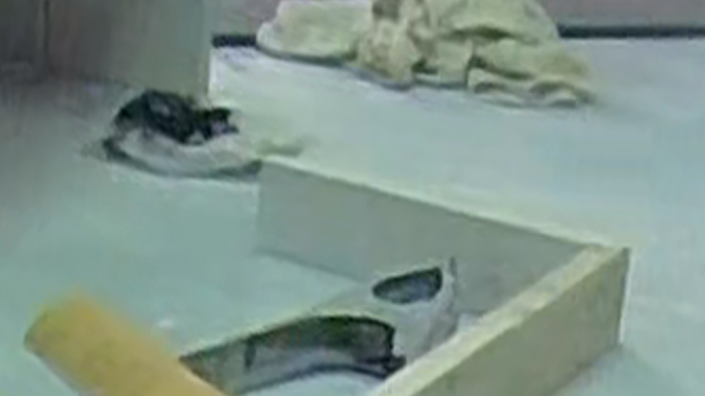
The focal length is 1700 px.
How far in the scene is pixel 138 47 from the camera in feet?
3.446

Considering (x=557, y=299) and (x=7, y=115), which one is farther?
(x=7, y=115)

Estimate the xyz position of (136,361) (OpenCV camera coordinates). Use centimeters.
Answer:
(-8.9, 6.8, 70.5)

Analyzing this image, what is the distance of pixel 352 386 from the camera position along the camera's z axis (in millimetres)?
736

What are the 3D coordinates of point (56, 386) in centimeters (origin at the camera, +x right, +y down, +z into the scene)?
(-12.5, 7.9, 71.9)

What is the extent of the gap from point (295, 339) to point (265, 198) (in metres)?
0.151

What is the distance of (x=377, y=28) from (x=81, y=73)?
0.647ft

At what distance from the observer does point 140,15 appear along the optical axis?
1.021 m

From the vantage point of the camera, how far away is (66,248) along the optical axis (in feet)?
2.898

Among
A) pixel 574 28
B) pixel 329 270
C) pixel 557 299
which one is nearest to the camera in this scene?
pixel 557 299

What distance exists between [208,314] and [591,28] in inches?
20.87

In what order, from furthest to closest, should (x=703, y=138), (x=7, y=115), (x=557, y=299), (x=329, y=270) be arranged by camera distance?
(x=703, y=138) → (x=7, y=115) → (x=329, y=270) → (x=557, y=299)

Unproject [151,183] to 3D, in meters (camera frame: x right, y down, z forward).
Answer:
(-0.111, -0.008, 0.943)

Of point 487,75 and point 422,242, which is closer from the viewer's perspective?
point 422,242

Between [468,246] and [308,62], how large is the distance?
13.89 inches

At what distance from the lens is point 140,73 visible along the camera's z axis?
1075 mm

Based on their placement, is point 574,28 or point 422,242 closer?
point 422,242

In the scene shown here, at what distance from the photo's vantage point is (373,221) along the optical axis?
2.641 feet

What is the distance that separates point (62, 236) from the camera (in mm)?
887

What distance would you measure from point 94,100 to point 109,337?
34.7 centimetres

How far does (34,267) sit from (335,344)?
19.3 centimetres

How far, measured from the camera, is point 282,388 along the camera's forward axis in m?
0.722

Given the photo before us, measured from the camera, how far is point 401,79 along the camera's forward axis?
3.701 ft
